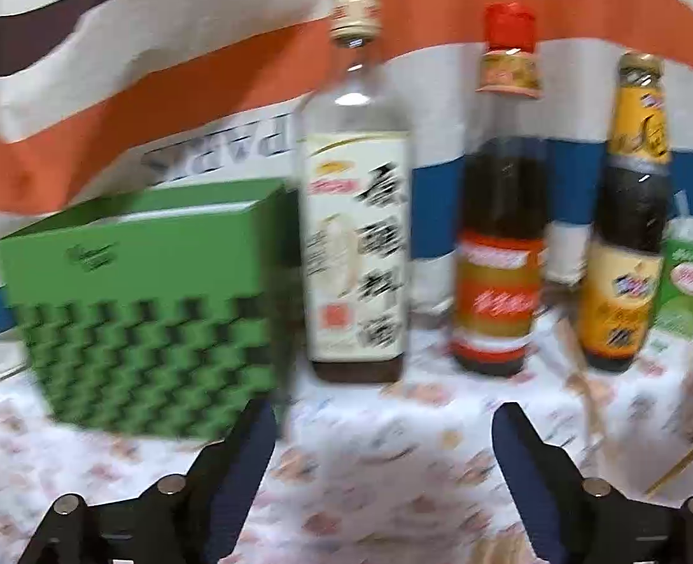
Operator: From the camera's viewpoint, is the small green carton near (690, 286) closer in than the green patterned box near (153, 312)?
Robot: Nope
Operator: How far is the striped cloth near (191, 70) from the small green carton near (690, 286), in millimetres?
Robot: 418 mm or so.
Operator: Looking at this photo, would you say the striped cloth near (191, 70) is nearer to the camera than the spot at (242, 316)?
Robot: Nope
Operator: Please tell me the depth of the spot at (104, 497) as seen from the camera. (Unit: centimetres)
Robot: Its depth is about 25.0 cm.
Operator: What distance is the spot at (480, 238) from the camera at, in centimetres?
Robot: About 23.2 cm.
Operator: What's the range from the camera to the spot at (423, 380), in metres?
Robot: I'd say 0.257 m.
